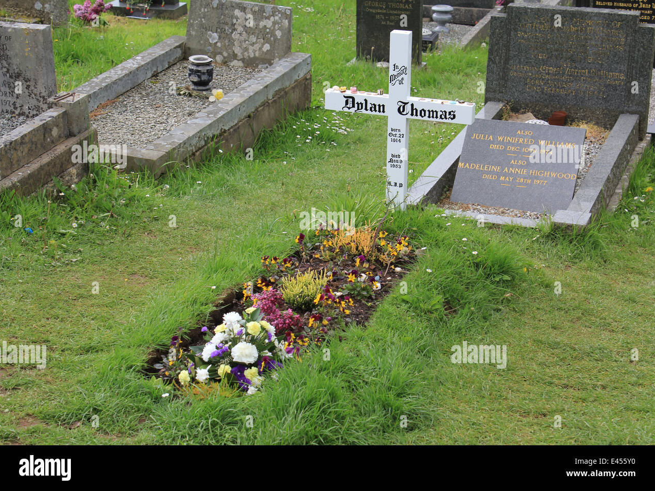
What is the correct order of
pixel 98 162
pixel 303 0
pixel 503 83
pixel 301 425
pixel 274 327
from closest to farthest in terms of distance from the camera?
pixel 301 425
pixel 274 327
pixel 98 162
pixel 503 83
pixel 303 0

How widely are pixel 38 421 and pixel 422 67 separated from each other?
804 cm

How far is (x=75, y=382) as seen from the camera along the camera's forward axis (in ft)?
12.8

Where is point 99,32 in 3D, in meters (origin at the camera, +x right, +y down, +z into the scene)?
(-3.33, -3.11, 10.45)

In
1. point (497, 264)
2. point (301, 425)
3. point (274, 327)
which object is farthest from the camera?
point (497, 264)

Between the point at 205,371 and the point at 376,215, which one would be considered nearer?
the point at 205,371

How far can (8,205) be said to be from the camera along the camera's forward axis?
536cm

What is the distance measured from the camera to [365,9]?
10453mm

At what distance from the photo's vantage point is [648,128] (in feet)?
25.6

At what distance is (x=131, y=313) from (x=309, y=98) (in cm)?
488

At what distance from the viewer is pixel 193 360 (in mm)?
4004

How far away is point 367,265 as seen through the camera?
16.3ft

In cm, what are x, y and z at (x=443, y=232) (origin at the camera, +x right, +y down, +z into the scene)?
(86, -10, 535)

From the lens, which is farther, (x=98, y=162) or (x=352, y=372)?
(x=98, y=162)

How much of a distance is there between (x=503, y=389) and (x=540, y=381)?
258mm

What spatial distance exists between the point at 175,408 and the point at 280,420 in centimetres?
58

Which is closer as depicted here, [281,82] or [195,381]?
[195,381]

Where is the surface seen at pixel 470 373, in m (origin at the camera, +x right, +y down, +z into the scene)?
(0.84, 0.75, 4.21)

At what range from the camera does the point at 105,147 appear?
6488mm

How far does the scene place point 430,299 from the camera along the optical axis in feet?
15.2

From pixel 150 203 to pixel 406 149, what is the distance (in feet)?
7.14

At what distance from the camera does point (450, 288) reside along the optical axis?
476 cm

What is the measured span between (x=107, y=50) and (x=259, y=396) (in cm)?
710
